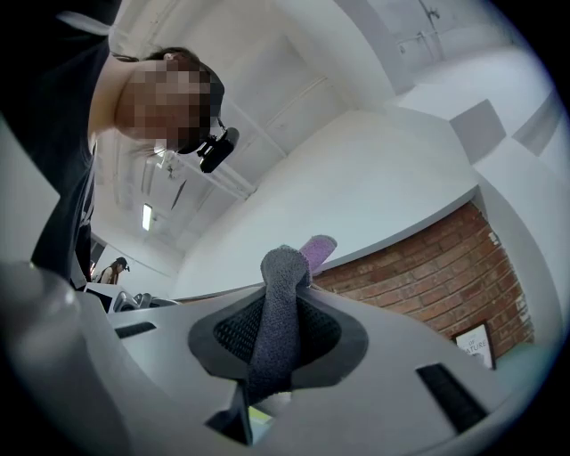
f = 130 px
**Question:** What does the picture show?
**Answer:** A fisheye view of soft grey and purple fabric-like items near the gripper, with a person wearing head-mounted gear leaning over and a brick wall behind.

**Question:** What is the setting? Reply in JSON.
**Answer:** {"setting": "indoor room with white ceiling and brick wall"}

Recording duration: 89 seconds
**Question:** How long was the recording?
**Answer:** 89 seconds

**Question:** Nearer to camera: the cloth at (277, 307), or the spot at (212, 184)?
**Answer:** cloth at (277, 307)

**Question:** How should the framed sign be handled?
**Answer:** Hold it by the frame edges

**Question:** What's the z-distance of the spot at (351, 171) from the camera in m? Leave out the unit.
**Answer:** 0.8

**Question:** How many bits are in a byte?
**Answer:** Eight bits

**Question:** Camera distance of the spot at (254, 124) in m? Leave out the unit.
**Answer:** 1.5

